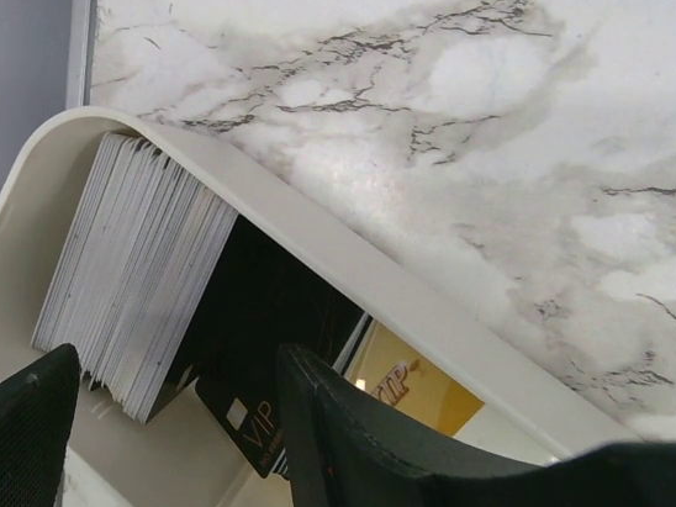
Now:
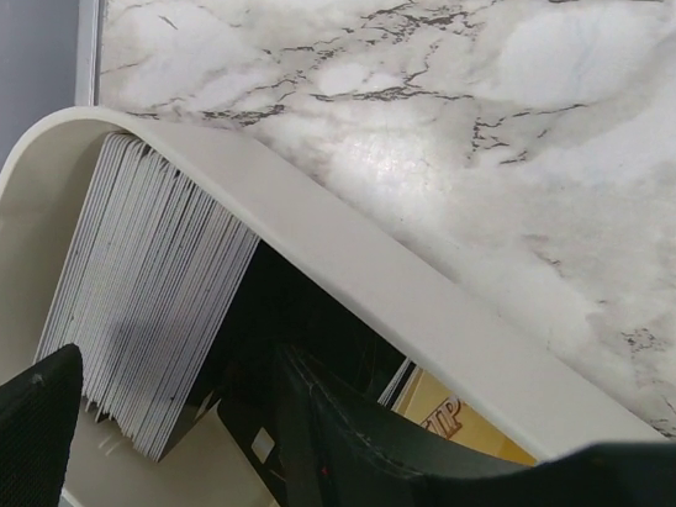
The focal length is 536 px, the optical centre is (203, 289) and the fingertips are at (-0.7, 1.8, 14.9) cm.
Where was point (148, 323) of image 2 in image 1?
[138, 296]
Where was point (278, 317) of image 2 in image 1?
[250, 293]
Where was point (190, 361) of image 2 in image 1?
[174, 330]
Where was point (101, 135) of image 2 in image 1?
[100, 133]
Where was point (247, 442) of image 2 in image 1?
[222, 412]
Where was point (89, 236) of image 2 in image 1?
[87, 220]
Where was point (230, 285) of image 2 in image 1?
[209, 260]
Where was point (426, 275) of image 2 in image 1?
[373, 255]
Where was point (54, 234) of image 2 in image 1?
[55, 219]
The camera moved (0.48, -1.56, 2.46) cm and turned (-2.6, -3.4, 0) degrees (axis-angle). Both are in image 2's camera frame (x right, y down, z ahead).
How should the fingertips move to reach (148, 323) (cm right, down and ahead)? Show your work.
Same point in image 1: (138, 296)
Lens distortion: small
With the camera's turn undone = (138, 296) rotated by (2.6, 3.4, 0) degrees = (170, 272)
Shift in y = 272 − 323 = -51 px
Pixels from centre = 272 − 289 = -17 px
Depth = (focal length × move down − pixels from centre × move ahead) ÷ shift = (536 × (-1.56) − (-17) × 2.46) ÷ (-51) = (-836.16 − (-41.82)) ÷ (-51) = -794.34 ÷ (-51) = 15.6 cm
Right of the camera = (x − centre x) × depth ÷ focal length = (148 − 203) × 15.6 ÷ 536 = -1.6 cm
Down from the camera = (y − centre y) × depth ÷ focal length = (323 − 289) × 15.6 ÷ 536 = 1.0 cm
Offset = (right, down, depth) − fingertips = (-1.6, 1.0, 15.6) − (-0.7, 1.8, 14.9) = (-0.9, -0.8, 0.7) cm
Would the fingertips close on that exact spot? maybe
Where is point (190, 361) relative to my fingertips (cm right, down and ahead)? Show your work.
Same point in image 1: (174, 330)
Lens distortion: small
With the camera's turn undone = (174, 330) rotated by (2.6, 3.4, 0) degrees = (206, 306)
Shift in y = 306 − 361 = -55 px
Pixels from centre = 306 − 289 = 17 px
Depth = (focal length × move down − pixels from centre × move ahead) ÷ shift = (536 × (-1.56) − 17 × 2.46) ÷ (-55) = (-836.16 − 41.82) ÷ (-55) = -877.98 ÷ (-55) = 16.0 cm
Right of the camera = (x − centre x) × depth ÷ focal length = (190 − 203) × 16.0 ÷ 536 = -0.4 cm
Down from the camera = (y − centre y) × depth ÷ focal length = (361 − 289) × 16.0 ÷ 536 = 2.1 cm
Offset = (right, down, depth) − fingertips = (-0.4, 2.1, 16.0) − (-0.7, 1.8, 14.9) = (0.3, 0.3, 1.1) cm
Would the fingertips close on that exact spot? maybe
